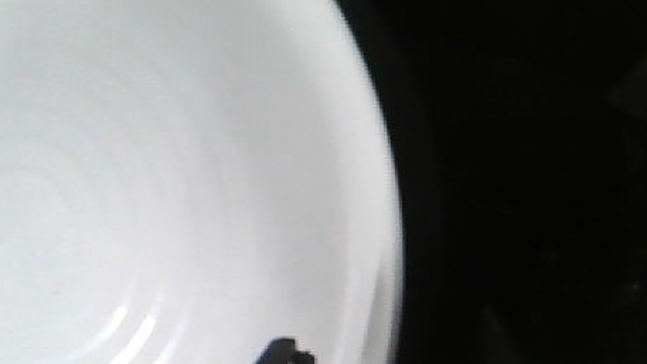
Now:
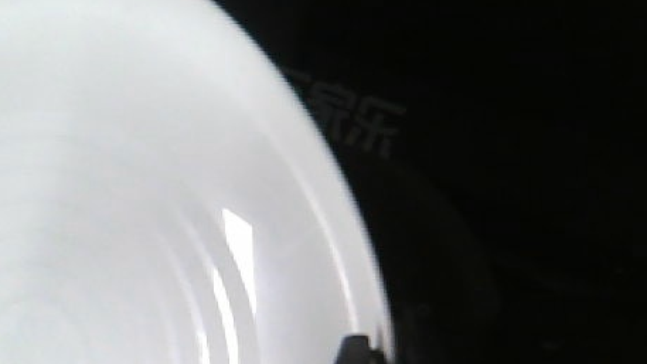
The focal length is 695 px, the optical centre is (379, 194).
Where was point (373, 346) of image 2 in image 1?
on the gripper
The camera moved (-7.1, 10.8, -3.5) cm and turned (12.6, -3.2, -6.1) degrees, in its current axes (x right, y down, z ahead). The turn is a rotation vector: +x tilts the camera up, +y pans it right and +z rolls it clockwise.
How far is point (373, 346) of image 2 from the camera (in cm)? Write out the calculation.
Same point in image 1: it moves with the camera, so can't triangulate
Depth by eye ≈ 10.6 cm
